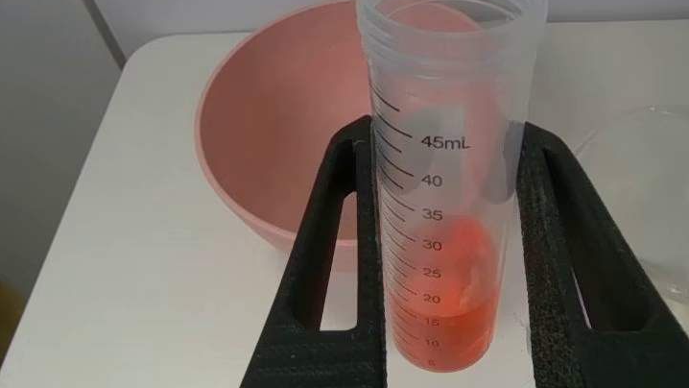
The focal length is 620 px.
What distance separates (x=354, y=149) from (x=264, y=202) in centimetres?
20.1

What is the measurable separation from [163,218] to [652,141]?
0.256 metres

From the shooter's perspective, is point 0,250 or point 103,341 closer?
point 103,341

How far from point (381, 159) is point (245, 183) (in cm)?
20.1

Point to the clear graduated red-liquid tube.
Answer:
[441,205]

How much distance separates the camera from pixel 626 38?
0.385 metres

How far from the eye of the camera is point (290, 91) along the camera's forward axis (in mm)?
339

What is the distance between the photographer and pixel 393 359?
0.966ft

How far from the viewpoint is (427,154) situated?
0.109 metres

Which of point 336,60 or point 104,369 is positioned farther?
point 336,60

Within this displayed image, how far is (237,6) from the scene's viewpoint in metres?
0.414

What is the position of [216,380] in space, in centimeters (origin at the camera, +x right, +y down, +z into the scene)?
(-6.0, 8.8, 30.2)

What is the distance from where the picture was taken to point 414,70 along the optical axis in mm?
98

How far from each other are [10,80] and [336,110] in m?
0.311

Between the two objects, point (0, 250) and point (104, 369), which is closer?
point (104, 369)

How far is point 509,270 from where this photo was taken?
0.309 meters

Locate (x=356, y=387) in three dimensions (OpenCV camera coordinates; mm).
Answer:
(2, 22, 73)

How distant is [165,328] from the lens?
0.320 meters
